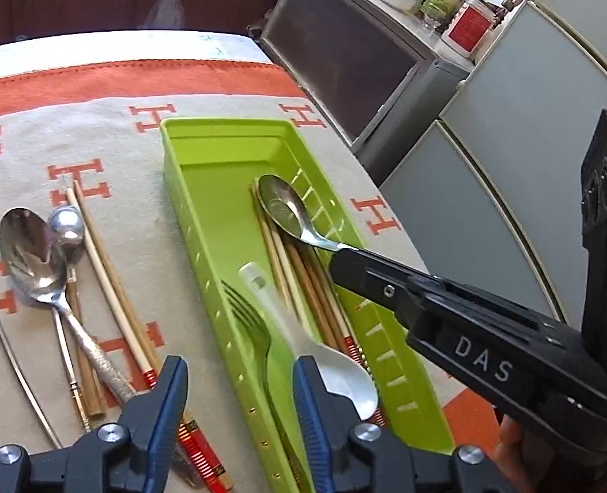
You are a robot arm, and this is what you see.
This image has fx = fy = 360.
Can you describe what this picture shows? A black gripper is above a table where spoons, chopsticks and a fork lie in and beside a long green plastic tray, with another black tool marked DAS reaching in from the right.
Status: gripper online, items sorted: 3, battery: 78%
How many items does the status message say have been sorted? The status message says 3 items have been sorted.
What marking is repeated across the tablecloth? Orange-red letter H shapes
Depth reading at the white ceramic spoon seen at 308,344? A rough figure will do. roughly 0.22 m
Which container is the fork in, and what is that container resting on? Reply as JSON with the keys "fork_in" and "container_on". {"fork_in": "green plastic tray", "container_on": "tablecloth"}
